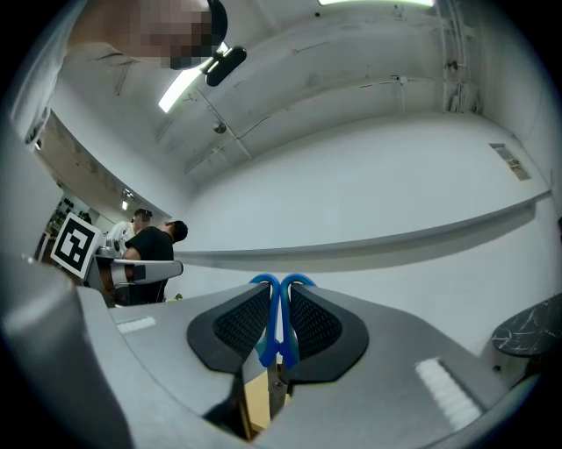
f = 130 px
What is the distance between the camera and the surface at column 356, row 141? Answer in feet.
3.9 feet.
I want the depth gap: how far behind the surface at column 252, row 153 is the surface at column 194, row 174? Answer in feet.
1.4 feet.
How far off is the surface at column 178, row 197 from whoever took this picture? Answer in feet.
7.6 feet.
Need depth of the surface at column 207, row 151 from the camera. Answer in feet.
6.9 feet.
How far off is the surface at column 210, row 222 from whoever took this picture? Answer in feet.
5.3 feet.
